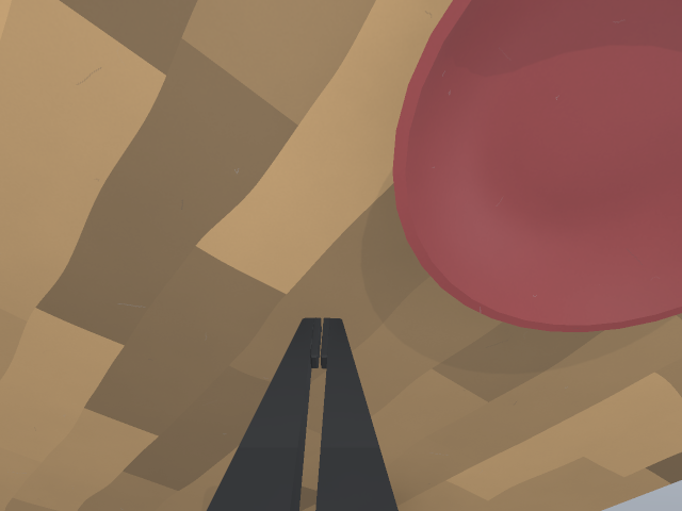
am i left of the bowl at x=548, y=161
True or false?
True.
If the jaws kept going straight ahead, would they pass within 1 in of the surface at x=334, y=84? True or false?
False.
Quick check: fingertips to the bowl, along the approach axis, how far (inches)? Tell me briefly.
0.5 in or so.
